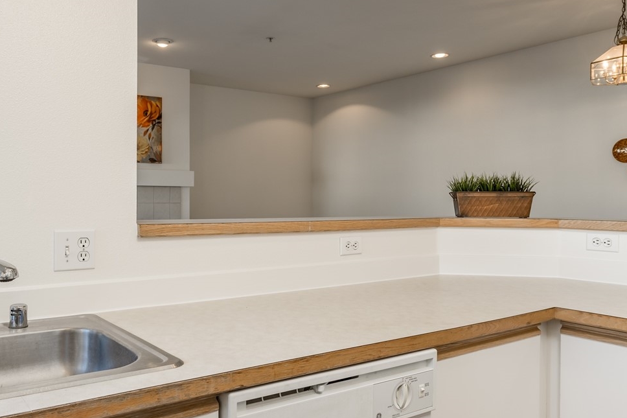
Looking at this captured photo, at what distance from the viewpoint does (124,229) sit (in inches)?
58.4

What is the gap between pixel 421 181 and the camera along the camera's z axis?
6332 millimetres

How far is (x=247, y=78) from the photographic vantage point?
255 inches

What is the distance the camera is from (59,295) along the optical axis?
1356mm

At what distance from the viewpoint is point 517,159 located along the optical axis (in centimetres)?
549

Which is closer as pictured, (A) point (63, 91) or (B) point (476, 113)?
(A) point (63, 91)

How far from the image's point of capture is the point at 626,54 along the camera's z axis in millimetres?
3467

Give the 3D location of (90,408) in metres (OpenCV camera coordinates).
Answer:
(-0.33, 0.30, 0.79)

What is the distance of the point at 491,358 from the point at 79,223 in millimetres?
1125

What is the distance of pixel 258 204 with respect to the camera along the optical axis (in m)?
7.31

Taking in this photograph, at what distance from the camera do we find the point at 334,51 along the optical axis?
17.8 ft

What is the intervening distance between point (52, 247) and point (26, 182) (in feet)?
0.57

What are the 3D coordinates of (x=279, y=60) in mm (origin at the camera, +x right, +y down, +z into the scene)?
(-360, -1495, 5717)

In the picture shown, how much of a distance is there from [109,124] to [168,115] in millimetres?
4476

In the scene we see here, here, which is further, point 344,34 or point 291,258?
point 344,34

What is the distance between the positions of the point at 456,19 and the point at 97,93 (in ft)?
12.3

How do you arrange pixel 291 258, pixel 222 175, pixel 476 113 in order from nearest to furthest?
1. pixel 291 258
2. pixel 476 113
3. pixel 222 175

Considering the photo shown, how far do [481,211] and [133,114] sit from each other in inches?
58.2

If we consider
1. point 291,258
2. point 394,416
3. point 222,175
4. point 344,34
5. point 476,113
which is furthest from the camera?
point 222,175

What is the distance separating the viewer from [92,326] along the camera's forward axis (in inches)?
49.6

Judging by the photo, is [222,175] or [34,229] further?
[222,175]

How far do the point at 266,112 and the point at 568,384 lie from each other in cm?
618

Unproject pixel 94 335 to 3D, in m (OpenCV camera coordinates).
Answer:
(-0.50, 0.29, 1.23)
